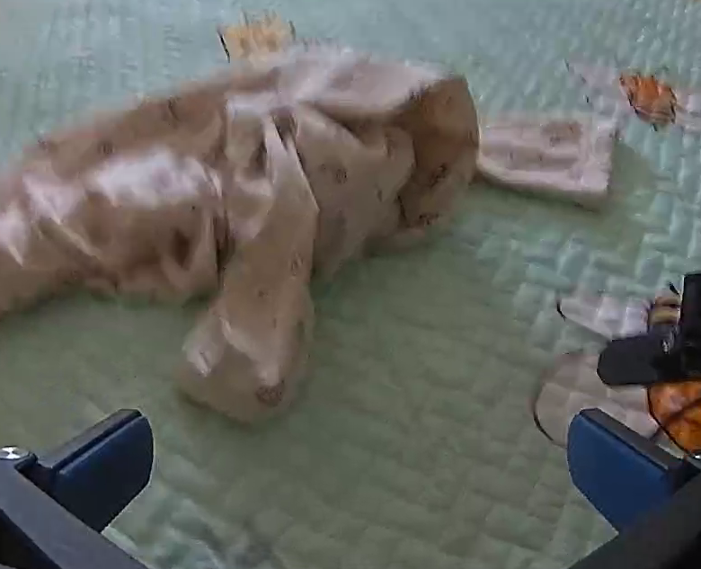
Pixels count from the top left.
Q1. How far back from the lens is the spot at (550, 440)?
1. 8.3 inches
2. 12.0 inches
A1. 2. 12.0 inches

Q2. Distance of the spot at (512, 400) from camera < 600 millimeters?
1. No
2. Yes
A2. 2. Yes

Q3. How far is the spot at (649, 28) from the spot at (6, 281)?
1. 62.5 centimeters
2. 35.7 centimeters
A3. 1. 62.5 centimeters

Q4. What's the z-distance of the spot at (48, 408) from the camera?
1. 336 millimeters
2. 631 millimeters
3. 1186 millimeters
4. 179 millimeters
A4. 1. 336 millimeters

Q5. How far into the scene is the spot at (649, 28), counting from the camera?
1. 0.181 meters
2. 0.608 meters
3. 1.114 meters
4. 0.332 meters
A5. 2. 0.608 meters

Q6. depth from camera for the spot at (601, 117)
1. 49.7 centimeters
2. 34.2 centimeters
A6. 1. 49.7 centimeters

